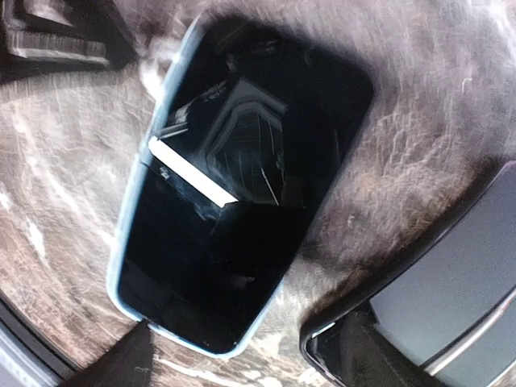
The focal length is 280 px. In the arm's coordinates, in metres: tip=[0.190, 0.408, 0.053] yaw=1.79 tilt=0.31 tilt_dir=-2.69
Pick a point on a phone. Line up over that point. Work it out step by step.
Phone: pixel (246, 144)
Going straight down, the gripper lands at: (256, 299)
Gap right in the picture ≈ -0.005 m
Gap up in the picture ≈ 0.069 m
Picture right, in the arm's axes = (cos(yaw), sin(yaw)) = (cos(1.79), sin(1.79)) = (-0.217, 0.976)
Picture up, in the arm's axes = (-sin(yaw), cos(yaw)) = (-0.976, -0.217)
Move = gap right × picture right + gap up × picture up = -0.005 × (-0.217, 0.976) + 0.069 × (-0.976, -0.217) = (-0.066, -0.020) m
Target = tip + move = (0.190, 0.408) + (-0.066, -0.020) = (0.124, 0.388) m
Distance to move = √((-0.066)² + (-0.020)²) = 0.069 m
Lined up before the move (within 0.02 m)? 0.069 ≥ 0.02, so no
